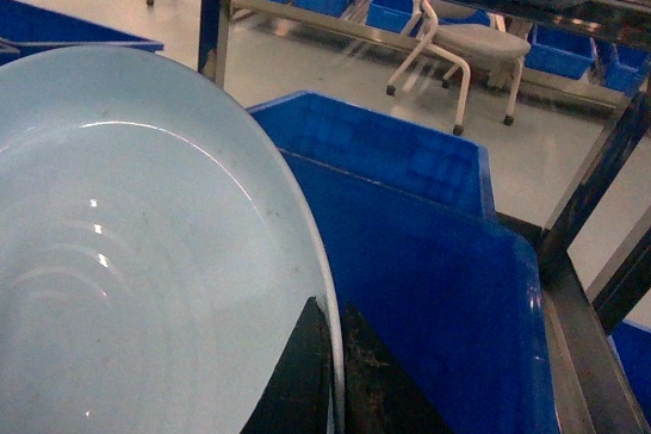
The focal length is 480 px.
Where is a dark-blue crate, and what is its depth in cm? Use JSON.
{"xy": [417, 160], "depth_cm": 83.0}
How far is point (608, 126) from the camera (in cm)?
72.5
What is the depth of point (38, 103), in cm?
14.2
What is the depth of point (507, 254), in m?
0.37
